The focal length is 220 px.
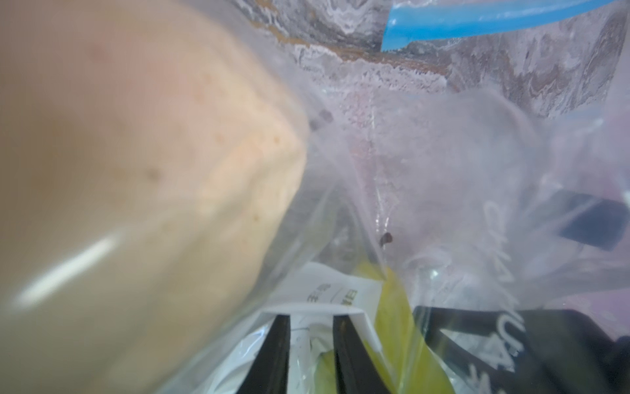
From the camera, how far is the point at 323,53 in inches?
3.57

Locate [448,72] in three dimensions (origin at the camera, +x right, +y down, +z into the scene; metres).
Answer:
(0.080, -0.067, 0.131)

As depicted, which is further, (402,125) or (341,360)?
(402,125)

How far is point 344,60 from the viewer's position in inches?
3.79

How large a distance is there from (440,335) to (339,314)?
0.078 m

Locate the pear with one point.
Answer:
[392, 317]

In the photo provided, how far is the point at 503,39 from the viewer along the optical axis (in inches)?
5.89

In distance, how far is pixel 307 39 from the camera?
86mm

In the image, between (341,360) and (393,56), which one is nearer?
(341,360)

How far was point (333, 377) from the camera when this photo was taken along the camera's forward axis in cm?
8.9

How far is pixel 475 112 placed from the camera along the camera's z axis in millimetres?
155

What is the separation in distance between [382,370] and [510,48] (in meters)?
0.210

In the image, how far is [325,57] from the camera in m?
0.091

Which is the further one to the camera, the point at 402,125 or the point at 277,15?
the point at 402,125

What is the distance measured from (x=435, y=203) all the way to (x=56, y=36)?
0.620 ft

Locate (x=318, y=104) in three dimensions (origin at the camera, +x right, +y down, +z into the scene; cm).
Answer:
(0.2, -3.6, 9.5)

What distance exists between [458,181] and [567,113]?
19.8 centimetres

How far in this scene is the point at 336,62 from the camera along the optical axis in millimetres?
94
